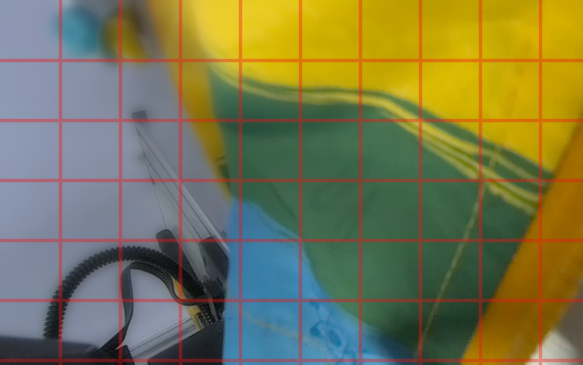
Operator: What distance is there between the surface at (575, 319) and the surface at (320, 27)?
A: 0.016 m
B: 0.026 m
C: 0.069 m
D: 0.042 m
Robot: C
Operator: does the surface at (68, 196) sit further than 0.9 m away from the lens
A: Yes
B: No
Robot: B
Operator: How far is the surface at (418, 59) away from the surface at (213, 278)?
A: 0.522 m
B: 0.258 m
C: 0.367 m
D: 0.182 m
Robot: C
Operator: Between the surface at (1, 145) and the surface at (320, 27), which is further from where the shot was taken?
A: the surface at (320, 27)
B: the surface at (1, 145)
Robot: B
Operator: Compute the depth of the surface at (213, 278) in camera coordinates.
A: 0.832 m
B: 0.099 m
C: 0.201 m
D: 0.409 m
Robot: D
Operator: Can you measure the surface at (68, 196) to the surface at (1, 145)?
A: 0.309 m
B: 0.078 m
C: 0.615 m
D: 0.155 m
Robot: B
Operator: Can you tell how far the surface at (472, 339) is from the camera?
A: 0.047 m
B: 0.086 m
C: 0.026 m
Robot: B
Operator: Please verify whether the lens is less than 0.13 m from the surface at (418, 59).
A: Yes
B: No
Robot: A
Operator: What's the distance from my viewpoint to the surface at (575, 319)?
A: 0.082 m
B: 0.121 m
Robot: A
